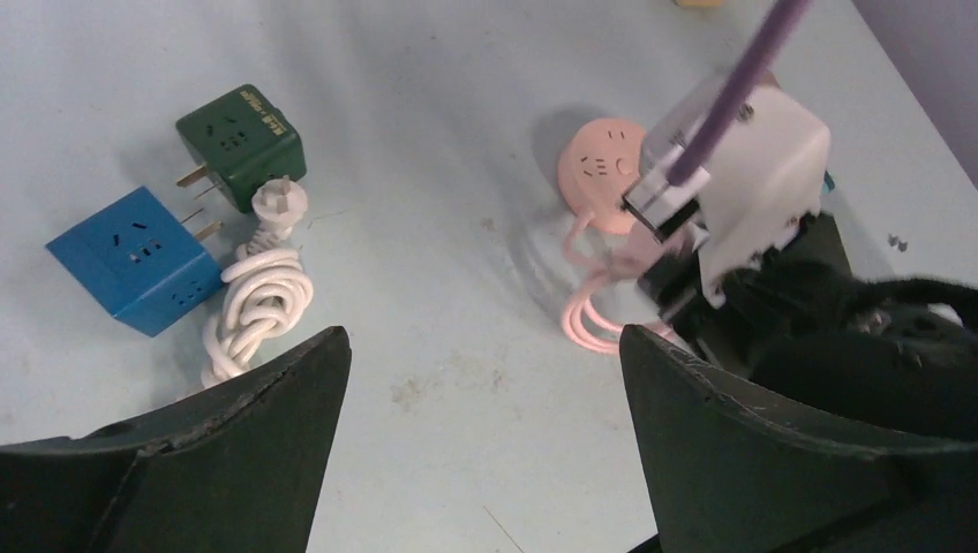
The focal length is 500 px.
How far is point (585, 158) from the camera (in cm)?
41.7
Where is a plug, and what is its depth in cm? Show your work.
Location: (239, 135)
Edge pixels: (203, 106), (258, 188)
Apparent span = √((258 - 203)² + (188 - 106)²) = 99 px
Real span ≈ 6.0 cm
Depth = focal length · real span / apparent span = 500 · 6.0 / 99 = 30.3 cm
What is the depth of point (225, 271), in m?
0.304
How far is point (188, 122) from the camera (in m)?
0.311
